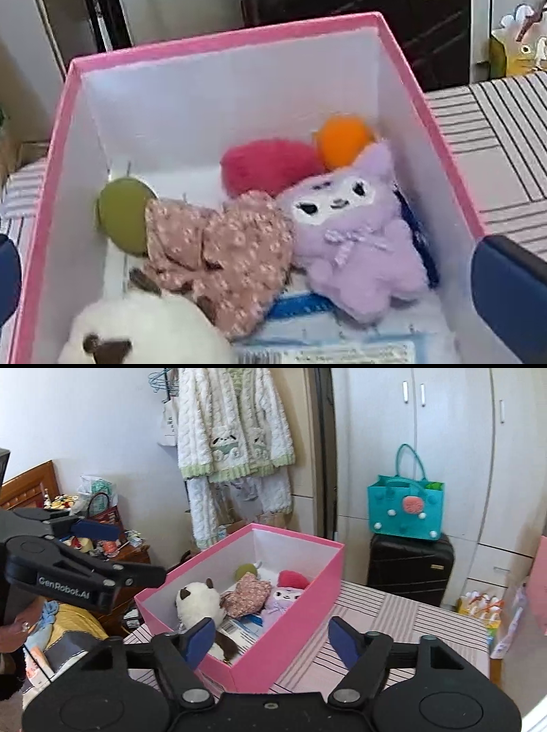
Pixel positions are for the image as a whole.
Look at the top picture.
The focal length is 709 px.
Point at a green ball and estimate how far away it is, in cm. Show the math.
Pixel: (124, 216)
Edges: (117, 247), (129, 176)
Size in pixels = √((129 − 117)² + (247 − 176)²) = 72 px
Actual size ≈ 4.7 cm
Depth = focal length × actual size ÷ size in pixels = 709 × 4.7 ÷ 72 = 46.3 cm
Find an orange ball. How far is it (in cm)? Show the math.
Pixel: (345, 140)
Edges: (322, 159), (362, 119)
Size in pixels = √((362 − 322)² + (159 − 119)²) = 57 px
Actual size ≈ 3.8 cm
Depth = focal length × actual size ÷ size in pixels = 709 × 3.8 ÷ 57 = 47.3 cm
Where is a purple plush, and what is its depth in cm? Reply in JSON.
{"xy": [354, 237], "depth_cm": 37.0}
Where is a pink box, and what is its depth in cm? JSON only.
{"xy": [411, 81], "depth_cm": 39.0}
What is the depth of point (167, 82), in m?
0.464
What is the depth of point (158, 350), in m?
0.293
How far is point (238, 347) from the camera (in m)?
0.356
